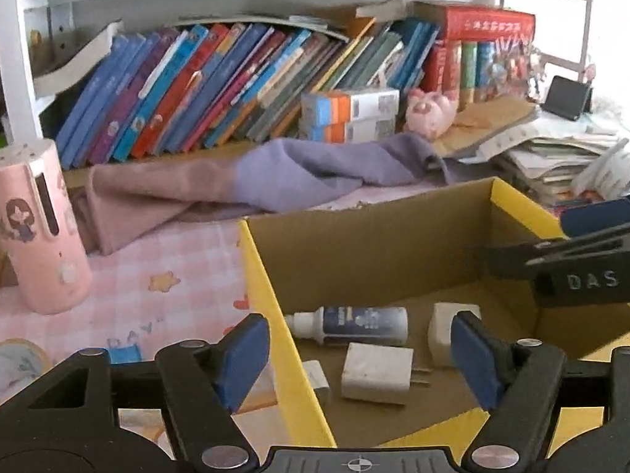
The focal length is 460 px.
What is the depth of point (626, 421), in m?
0.062
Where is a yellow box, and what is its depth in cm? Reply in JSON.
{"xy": [413, 251], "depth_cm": 41.4}
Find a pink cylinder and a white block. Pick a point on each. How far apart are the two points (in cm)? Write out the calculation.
Pink cylinder: at (26, 184), depth ≈ 33.1 cm
White block: at (376, 371), depth ≈ 32.6 cm
Gap across the image ≈ 34.0 cm
Depth gap = 33.1 − 32.6 = 0.5 cm
Distance = √(gap across the image² + depth gap²) = √(34.0² + 0.5²) = 34.0 cm
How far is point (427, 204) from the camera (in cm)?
39.7
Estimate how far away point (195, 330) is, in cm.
39.3
